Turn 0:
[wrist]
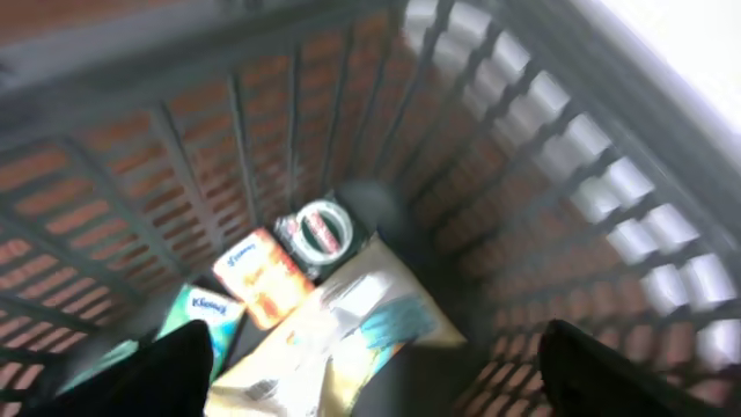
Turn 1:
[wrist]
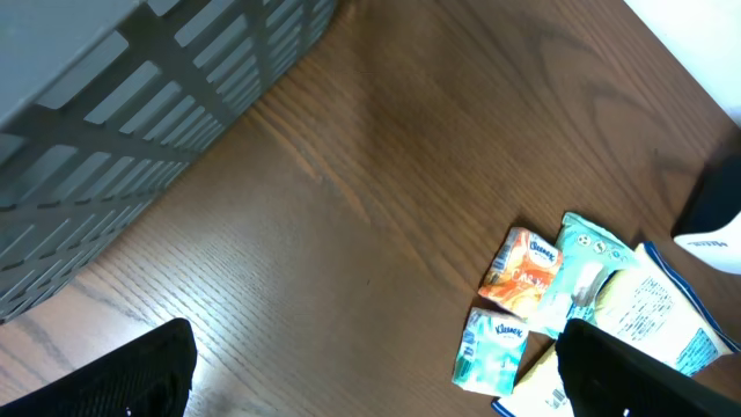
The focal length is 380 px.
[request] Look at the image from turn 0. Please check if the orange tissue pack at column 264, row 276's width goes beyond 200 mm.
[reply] No.
